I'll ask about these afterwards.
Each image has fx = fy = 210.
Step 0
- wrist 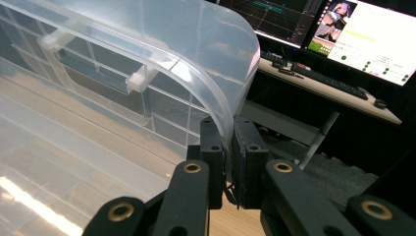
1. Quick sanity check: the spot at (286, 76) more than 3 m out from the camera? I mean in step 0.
No
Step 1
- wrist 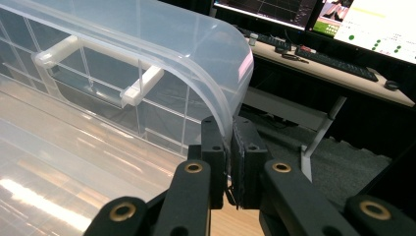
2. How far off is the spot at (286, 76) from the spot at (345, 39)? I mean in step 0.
~0.56 m
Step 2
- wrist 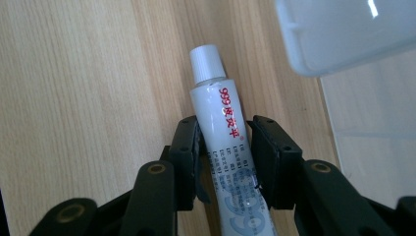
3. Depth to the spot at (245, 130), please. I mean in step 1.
~0.09 m
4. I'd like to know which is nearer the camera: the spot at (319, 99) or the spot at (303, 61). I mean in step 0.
The spot at (319, 99)
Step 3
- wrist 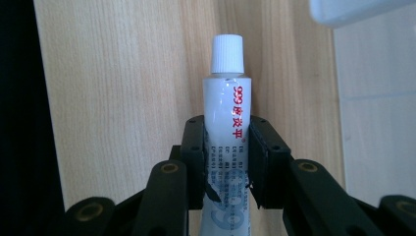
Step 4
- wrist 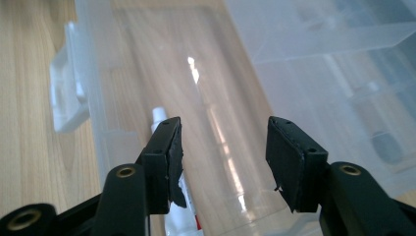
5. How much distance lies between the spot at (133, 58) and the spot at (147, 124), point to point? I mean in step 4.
~0.09 m
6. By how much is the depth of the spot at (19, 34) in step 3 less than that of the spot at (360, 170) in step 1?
1.58 m
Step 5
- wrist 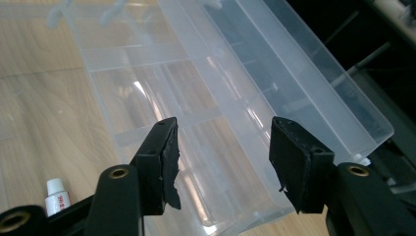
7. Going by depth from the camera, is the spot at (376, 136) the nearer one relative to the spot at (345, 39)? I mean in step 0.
No
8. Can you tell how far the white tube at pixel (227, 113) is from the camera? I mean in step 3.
~0.09 m
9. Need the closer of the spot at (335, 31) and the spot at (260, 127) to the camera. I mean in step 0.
The spot at (335, 31)
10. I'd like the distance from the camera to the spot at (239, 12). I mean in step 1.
~1.38 m
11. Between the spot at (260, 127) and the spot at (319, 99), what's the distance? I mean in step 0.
~1.16 m
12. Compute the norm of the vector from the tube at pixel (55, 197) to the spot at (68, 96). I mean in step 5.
~0.14 m
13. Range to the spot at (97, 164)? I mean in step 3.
~0.13 m
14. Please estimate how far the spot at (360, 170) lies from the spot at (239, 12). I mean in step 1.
~1.54 m
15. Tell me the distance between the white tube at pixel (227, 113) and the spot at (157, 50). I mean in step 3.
~0.06 m
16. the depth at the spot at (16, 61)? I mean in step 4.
~0.23 m
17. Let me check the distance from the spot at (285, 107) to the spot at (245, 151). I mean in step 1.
~1.60 m
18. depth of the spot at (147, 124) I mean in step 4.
~0.24 m
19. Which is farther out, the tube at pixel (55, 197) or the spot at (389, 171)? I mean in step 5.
The spot at (389, 171)
